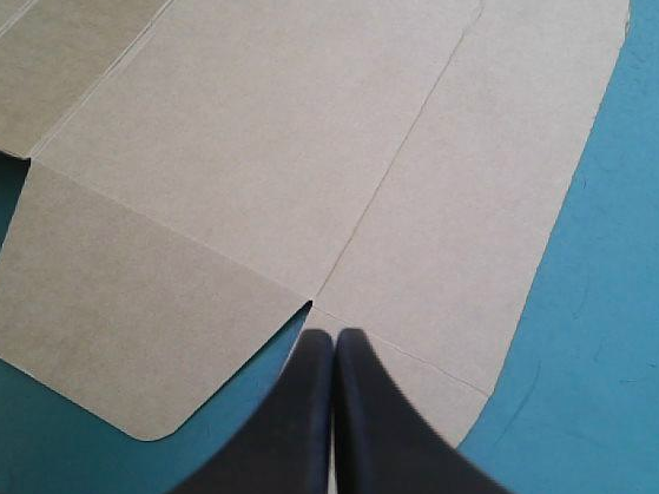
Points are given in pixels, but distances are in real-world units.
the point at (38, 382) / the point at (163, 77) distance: 19.4cm
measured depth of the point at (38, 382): 28.8cm
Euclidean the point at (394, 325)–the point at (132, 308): 13.6cm
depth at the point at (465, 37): 39.3cm
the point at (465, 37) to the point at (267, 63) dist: 13.6cm
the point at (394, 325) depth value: 30.6cm
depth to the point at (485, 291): 31.6cm
